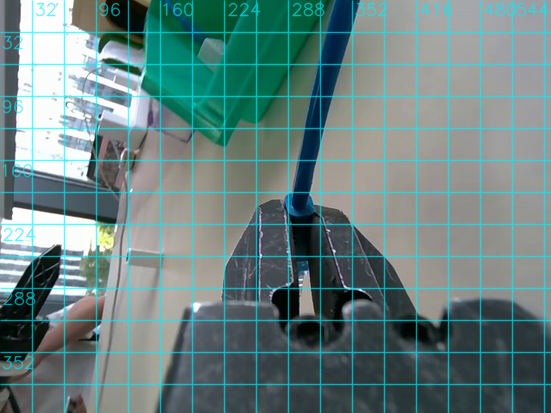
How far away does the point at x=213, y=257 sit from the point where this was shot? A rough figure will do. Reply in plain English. From the lens, the point at x=213, y=257 is about 10 in away.
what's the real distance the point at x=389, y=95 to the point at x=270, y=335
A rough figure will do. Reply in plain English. A straight line from the point at x=389, y=95 to the point at x=270, y=335 would be 5 in long.
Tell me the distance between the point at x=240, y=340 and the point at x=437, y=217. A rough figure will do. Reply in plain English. As the crow flies, the point at x=240, y=340 to the point at x=437, y=217 is 3 in.
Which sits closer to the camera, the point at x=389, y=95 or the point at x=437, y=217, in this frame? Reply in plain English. Out of the point at x=389, y=95 and the point at x=437, y=217, closest to the camera is the point at x=437, y=217.
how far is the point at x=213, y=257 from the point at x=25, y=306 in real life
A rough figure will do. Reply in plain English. The actual distance between the point at x=25, y=306 and the point at x=213, y=257 is close to 11 in.
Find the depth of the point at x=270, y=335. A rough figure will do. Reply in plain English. The point at x=270, y=335 sits 2 in from the camera.
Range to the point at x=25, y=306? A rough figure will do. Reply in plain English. The distance from the camera to the point at x=25, y=306 is 15 in.
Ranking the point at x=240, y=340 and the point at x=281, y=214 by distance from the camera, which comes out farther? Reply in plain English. In this photo, of the point at x=240, y=340 and the point at x=281, y=214, the more distant one is the point at x=281, y=214.
